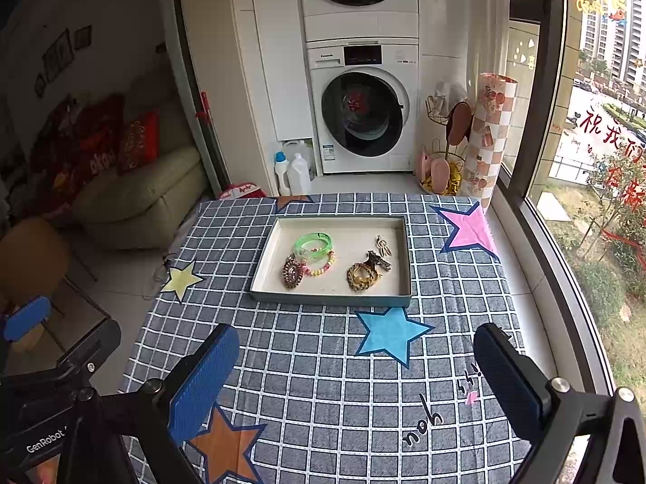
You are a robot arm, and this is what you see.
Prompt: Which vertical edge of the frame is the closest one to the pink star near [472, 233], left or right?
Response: Right.

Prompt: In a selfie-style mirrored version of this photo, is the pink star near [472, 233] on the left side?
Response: Yes.

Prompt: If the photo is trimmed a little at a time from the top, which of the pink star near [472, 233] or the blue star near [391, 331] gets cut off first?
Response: The pink star.

